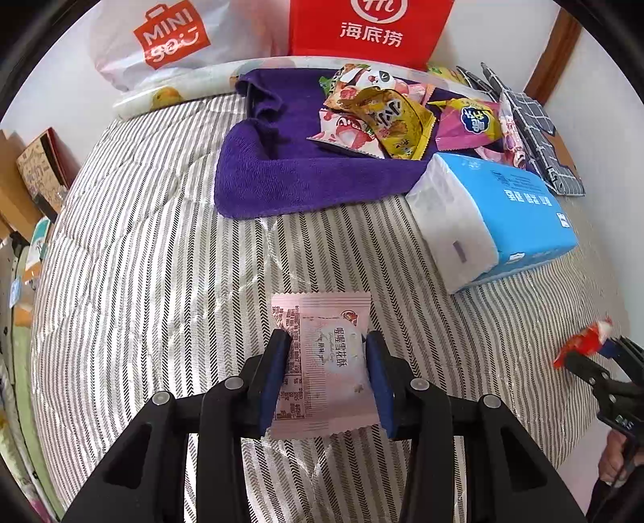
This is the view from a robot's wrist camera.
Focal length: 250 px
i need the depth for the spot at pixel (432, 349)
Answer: 14 cm.
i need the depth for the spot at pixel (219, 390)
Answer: 7 cm.
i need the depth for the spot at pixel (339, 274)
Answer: 15 cm.
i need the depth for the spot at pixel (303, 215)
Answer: 17 cm.
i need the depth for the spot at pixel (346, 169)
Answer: 15 cm.
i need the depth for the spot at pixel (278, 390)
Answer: 9 cm.
